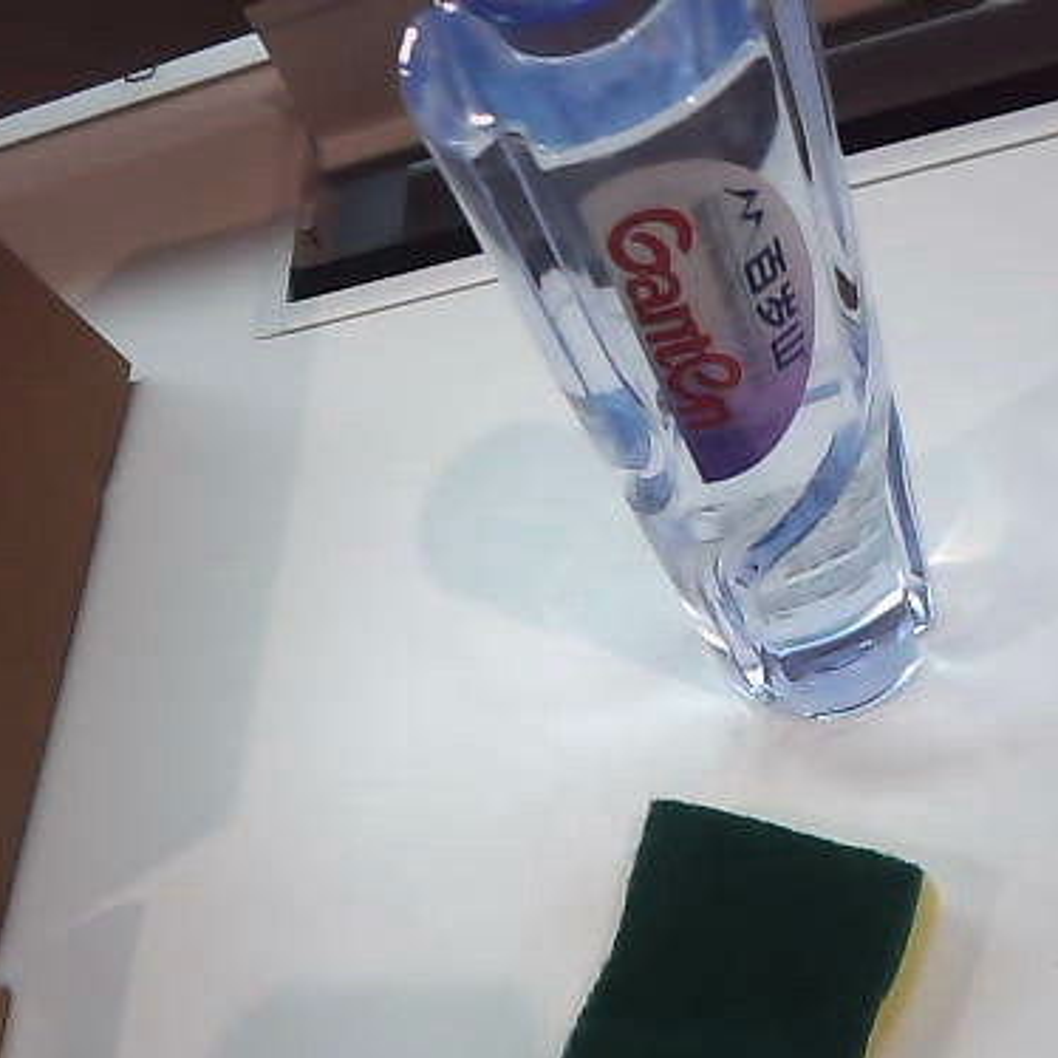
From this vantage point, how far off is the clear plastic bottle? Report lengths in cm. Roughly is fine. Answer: 19
